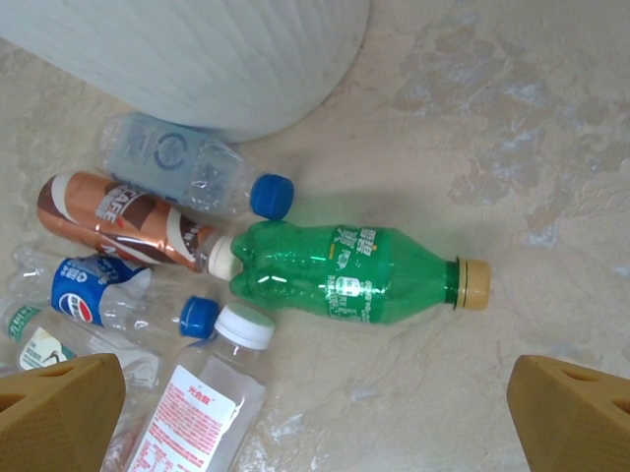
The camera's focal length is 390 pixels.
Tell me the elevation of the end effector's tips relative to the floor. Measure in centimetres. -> approximately 19.0 centimetres
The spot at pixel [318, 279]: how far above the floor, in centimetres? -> approximately 6.0 centimetres
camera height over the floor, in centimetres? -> approximately 28.4 centimetres
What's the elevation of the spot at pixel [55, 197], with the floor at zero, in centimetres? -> approximately 6.5 centimetres
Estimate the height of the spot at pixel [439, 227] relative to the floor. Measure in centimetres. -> approximately 0.0 centimetres
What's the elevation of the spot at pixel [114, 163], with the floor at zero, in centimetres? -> approximately 5.3 centimetres
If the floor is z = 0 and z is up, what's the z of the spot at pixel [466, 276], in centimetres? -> approximately 4.4 centimetres
